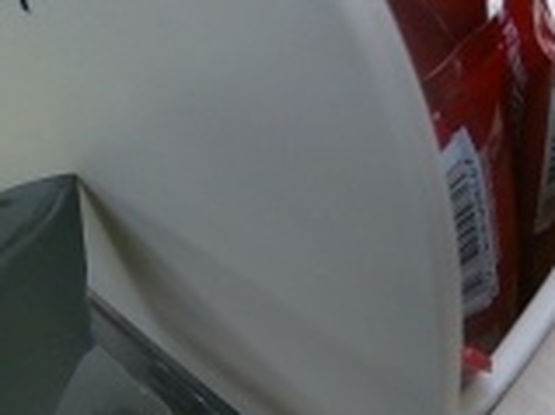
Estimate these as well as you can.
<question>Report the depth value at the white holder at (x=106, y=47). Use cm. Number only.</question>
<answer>8.3</answer>
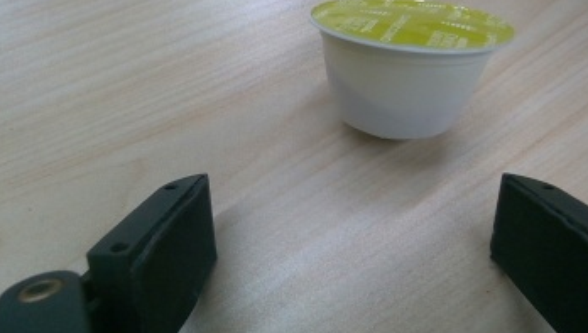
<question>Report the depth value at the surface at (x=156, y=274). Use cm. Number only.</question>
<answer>6.5</answer>
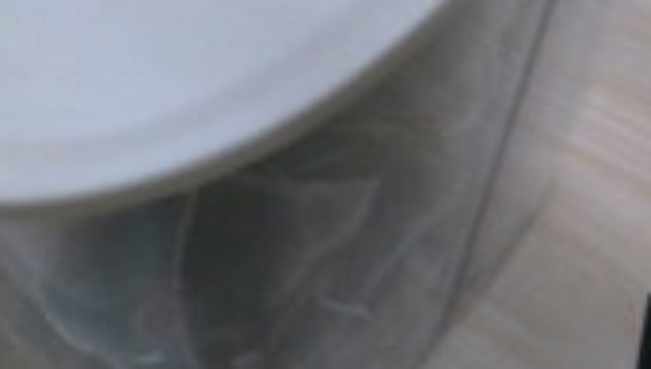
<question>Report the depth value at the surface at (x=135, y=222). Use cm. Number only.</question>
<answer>10.3</answer>
